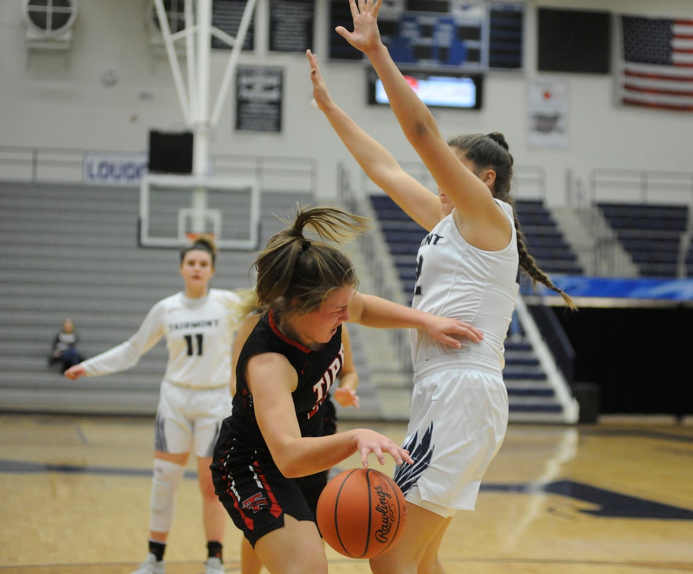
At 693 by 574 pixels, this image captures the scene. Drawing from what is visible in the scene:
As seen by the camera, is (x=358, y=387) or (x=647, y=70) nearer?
(x=358, y=387)

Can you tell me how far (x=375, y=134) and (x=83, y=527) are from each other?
13.9m

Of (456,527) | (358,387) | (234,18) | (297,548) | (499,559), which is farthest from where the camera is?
(234,18)

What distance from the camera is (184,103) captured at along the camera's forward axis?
13.7 m

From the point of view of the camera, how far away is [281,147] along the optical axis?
1841 centimetres

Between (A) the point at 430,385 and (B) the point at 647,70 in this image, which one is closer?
(A) the point at 430,385

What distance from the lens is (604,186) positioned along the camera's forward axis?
63.7ft

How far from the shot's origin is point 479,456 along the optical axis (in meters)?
2.77

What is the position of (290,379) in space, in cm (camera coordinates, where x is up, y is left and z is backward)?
(-28, 17, -256)

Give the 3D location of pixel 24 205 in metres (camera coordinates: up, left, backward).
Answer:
(1.56, 6.18, -16.23)

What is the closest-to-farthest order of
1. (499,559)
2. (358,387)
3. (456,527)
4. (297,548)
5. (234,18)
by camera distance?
(297,548) < (499,559) < (456,527) < (358,387) < (234,18)

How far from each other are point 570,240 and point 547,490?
427 inches

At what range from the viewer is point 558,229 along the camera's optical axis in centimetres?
1800

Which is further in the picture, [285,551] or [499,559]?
[499,559]

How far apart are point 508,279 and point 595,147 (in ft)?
57.9

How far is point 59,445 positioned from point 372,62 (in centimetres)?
811

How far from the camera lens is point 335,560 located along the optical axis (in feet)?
17.0

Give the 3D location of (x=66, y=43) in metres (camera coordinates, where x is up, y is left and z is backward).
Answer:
(5.13, 5.90, -17.80)

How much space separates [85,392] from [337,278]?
11.3 m

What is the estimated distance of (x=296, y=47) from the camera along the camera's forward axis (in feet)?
60.4

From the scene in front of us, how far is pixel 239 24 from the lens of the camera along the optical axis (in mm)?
18000

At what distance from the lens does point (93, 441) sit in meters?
10.1

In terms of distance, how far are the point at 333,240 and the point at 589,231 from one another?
636 inches
